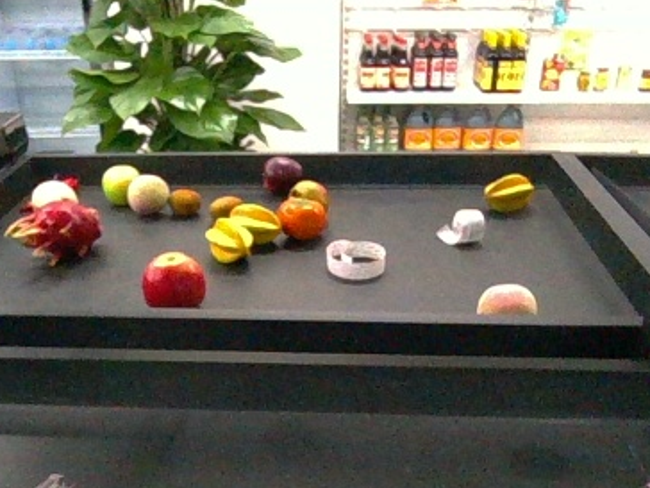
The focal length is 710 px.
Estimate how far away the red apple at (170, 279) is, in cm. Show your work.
Physical size ≈ 8.8 cm
Edge pixels: (143, 279), (204, 279)
Apparent size = 204 − 143 = 61 px
Depth = focal length × physical size / apparent size = 710 × 8.8 / 61 = 102.4 cm
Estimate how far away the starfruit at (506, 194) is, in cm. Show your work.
Physical size ≈ 8.5 cm
Edge pixels: (487, 202), (532, 184)
Apparent size = √((532 − 487)² + (202 − 184)²) = 48 px
Depth = focal length × physical size / apparent size = 710 × 8.5 / 48 = 125.7 cm
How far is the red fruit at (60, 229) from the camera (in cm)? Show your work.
Physical size ≈ 11.4 cm
Edge pixels: (33, 211), (90, 249)
Apparent size = √((90 − 33)² + (249 − 211)²) = 69 px
Depth = focal length × physical size / apparent size = 710 × 11.4 / 69 = 117.3 cm
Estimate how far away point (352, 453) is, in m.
0.775
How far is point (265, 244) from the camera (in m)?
1.257
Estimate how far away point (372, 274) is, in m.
1.134
